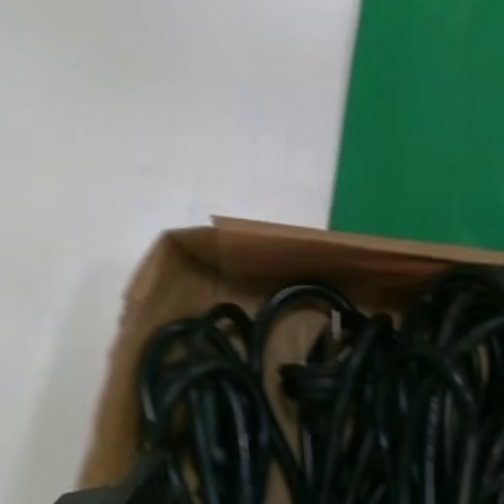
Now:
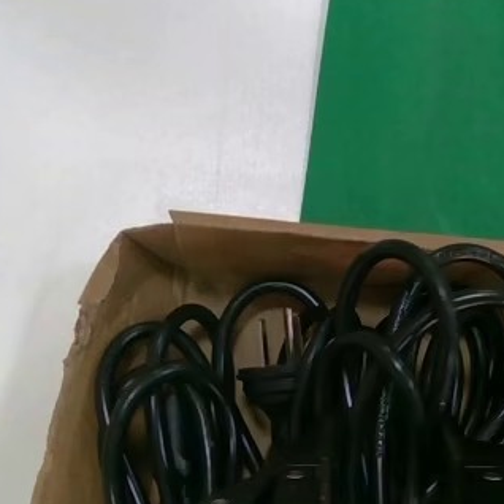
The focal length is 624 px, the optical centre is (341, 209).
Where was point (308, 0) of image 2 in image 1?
[338, 14]
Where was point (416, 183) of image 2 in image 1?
[439, 194]
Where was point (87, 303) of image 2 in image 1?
[131, 299]
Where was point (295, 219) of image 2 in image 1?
[326, 225]
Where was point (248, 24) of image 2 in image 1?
[280, 35]
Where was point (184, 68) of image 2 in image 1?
[218, 76]
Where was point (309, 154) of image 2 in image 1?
[337, 163]
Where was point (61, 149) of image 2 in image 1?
[99, 150]
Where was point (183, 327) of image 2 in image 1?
[216, 324]
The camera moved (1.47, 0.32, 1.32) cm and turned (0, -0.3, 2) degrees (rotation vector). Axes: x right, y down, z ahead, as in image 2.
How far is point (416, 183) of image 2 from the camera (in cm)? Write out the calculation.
Match in image 1: (439, 194)
Lens distortion: small
Without the rotation = (439, 194) rotated by (0, 0.3, -2) degrees = (442, 191)
Parallax in x = 442 - 416 = 26 px
Pixels from centre = 442 - 341 = 101 px
Depth = (focal length * move right - pixels from centre * move ahead) / parallax = (624 * 1.47 - 101 * 1.32) / 26 = (917.28 - 133.32) / 26 = 783.96 / 26 = 30.2 cm
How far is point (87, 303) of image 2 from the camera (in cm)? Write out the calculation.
Match in image 1: (131, 299)
Lens distortion: small
Without the rotation = (131, 299) rotated by (0, 0.3, -2) degrees = (138, 306)
Parallax in x = 138 - 87 = 51 px
Pixels from centre = 138 - 341 = -203 px
Depth = (focal length * move right - pixels from centre * move ahead) / parallax = (624 * 1.47 - (-203) * 1.32) / 51 = (917.28 - (-267.96)) / 51 = 1185.24 / 51 = 23.2 cm
